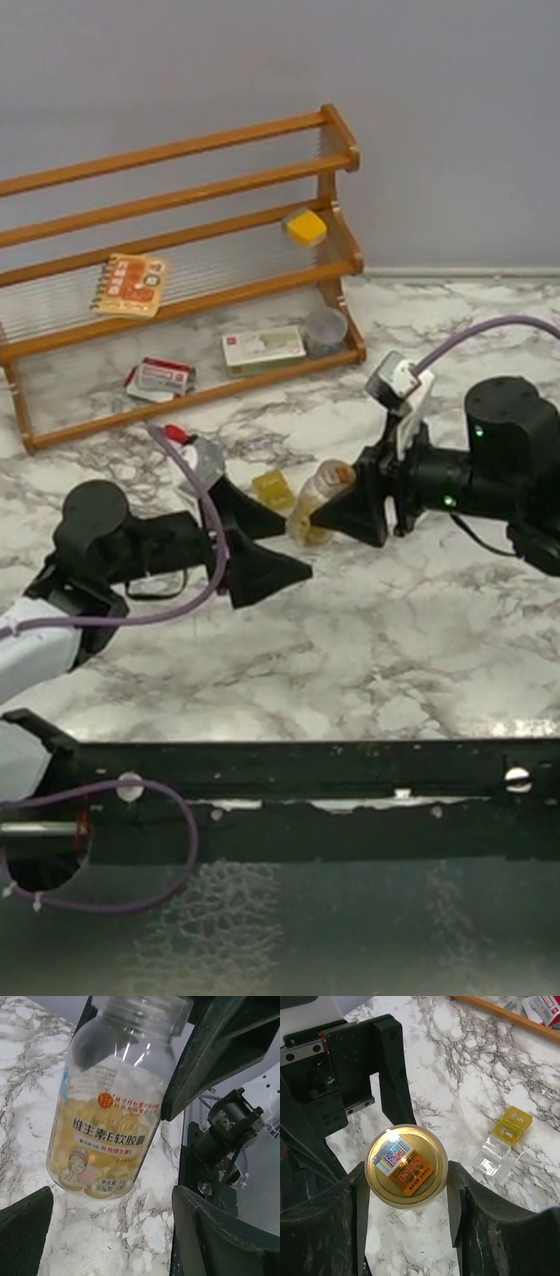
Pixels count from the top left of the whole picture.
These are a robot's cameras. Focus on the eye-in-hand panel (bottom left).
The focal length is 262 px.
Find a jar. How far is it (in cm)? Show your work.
Location: (109, 1122)
Edges: (62, 1078), (161, 1103)
Span in pixels = √((161 - 62)² + (1103 - 1078)²) = 102 px
Physical span ≈ 4.3 cm
Distance = focal length × physical span / span in pixels = 262 × 4.3 / 102 = 11.0 cm
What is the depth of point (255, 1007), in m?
0.123
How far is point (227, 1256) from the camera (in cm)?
7.4
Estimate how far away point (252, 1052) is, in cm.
13.9
